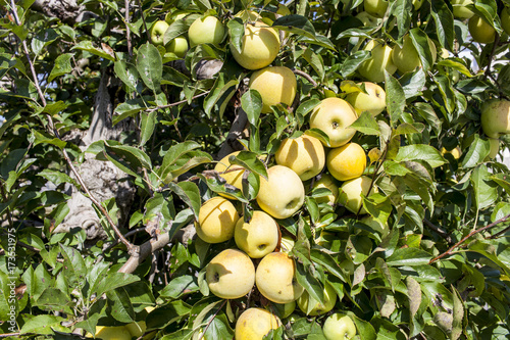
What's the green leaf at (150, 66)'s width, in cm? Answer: 4.0cm
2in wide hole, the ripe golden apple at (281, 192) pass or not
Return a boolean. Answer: False
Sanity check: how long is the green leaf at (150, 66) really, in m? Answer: 0.077m
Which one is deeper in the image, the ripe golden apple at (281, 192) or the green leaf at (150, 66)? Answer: The green leaf
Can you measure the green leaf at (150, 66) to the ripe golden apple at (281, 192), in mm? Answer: 290mm
